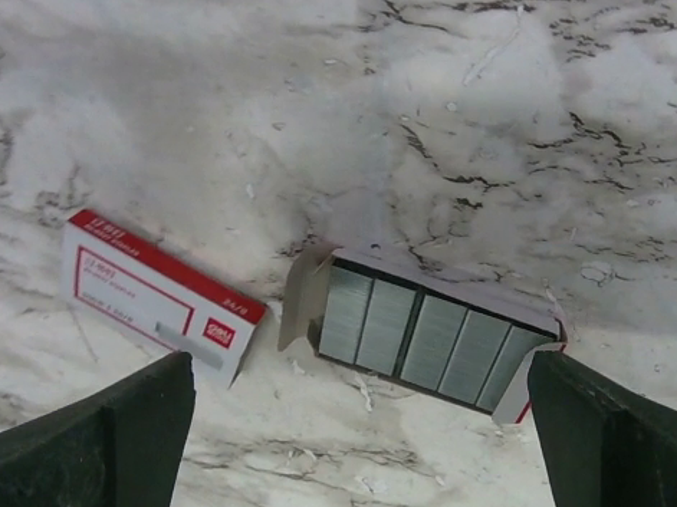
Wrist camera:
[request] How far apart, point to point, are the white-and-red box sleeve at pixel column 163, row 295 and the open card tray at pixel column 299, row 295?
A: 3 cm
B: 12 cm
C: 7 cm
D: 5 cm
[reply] D: 5 cm
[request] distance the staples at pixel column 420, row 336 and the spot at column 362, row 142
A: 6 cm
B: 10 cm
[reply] A: 6 cm
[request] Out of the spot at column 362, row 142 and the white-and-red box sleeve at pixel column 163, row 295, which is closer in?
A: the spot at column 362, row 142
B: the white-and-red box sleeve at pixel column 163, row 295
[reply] A: the spot at column 362, row 142
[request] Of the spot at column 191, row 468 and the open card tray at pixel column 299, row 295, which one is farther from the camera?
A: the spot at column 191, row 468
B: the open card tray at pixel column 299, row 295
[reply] A: the spot at column 191, row 468
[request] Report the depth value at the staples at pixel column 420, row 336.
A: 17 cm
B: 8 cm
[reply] A: 17 cm
